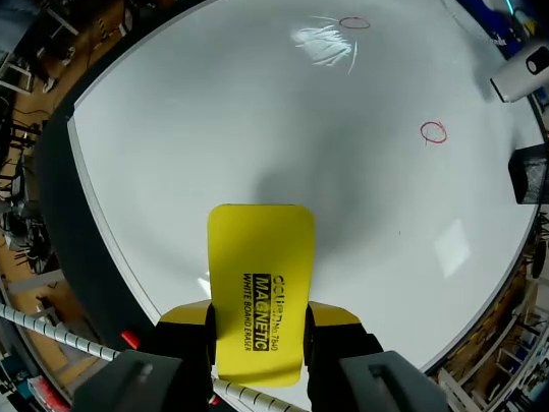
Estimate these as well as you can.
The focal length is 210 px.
**Checking: how far is the yellow eraser at (260, 268) from pixel (328, 163) (centimetres)? Roughly is fine.**
12

**I need to know: is pixel (346, 131) nearer the camera than the yellow eraser at (260, 268) is?**
Nope.

**How far back from the lens is pixel (250, 235) (centimetres)? Roughly is fine.**
9

**How far away does pixel (328, 163) sit from the point where this was shot (centimetres)? Roughly is fine.**
18

